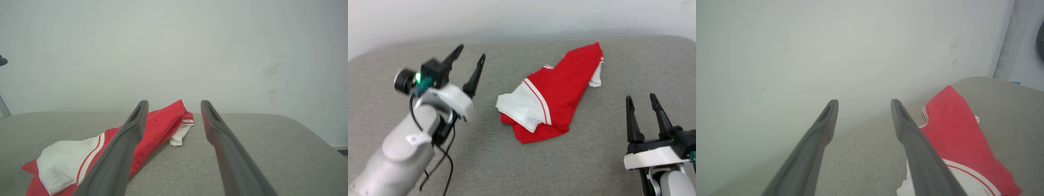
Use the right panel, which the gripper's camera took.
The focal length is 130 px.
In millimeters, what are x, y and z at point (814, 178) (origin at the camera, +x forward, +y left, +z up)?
(64, 27, -42)

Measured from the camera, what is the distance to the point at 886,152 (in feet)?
0.995

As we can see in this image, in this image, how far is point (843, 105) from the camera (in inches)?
19.90

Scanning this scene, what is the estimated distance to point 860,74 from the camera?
1.612 ft

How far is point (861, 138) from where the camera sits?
360 millimetres

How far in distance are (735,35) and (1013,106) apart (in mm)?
785

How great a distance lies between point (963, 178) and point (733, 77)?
1.840 feet

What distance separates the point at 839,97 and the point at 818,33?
0.713 ft

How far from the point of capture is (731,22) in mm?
303

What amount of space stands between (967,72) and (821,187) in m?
0.892

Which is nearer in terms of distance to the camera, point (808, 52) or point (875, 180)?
point (875, 180)

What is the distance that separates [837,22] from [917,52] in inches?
13.70

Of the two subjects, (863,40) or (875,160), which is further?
(863,40)

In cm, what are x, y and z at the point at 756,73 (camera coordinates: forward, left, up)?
(36.1, 31.6, 5.6)

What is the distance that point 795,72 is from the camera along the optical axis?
0.402 metres

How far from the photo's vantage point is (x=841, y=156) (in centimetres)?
31.5

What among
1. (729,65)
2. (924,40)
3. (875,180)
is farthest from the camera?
(924,40)

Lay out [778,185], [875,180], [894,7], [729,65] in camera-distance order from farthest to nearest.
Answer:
[894,7] → [729,65] → [875,180] → [778,185]

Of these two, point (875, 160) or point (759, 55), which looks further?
point (759, 55)

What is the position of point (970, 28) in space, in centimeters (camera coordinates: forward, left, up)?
(65.2, -51.0, 33.1)

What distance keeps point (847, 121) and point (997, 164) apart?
1.464 feet

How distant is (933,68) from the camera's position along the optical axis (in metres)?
0.638

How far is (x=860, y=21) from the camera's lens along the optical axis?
1.399 feet
